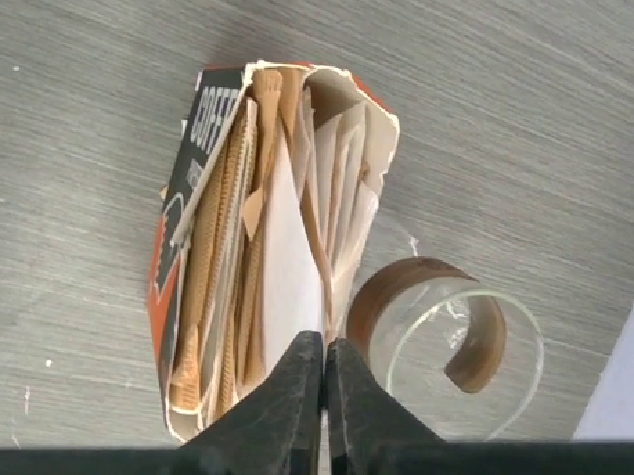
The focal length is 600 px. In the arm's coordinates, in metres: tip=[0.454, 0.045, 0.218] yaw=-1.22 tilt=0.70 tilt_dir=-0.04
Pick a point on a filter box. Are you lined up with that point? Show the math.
Filter box: pixel (226, 265)
Where the gripper would land if it went straight down: (275, 290)
Gap right in the image ≈ -0.015 m
Gap up in the image ≈ 0.006 m
Image right, in the arm's axes = (cos(yaw), sin(yaw)) = (cos(-1.22), sin(-1.22)) = (0.344, -0.939)
Image up, in the arm's axes = (-sin(yaw), cos(yaw)) = (0.939, 0.344)
Move = gap right * image right + gap up * image up = -0.015 * (0.344, -0.939) + 0.006 * (0.939, 0.344) = (0.000, 0.016) m
Target = tip + move = (0.454, 0.045) + (0.000, 0.016) = (0.454, 0.061) m
Distance to move = sqrt(0.000^2 + 0.016^2) = 0.016 m
Lined up (within 0.02 m)? 0.016 < 0.02, so yes
